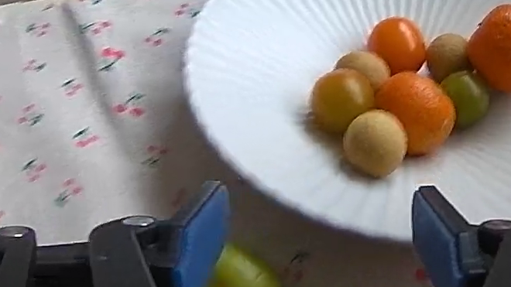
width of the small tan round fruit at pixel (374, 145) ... 26 mm
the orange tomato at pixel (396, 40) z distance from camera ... 289 mm
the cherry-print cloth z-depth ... 270 mm
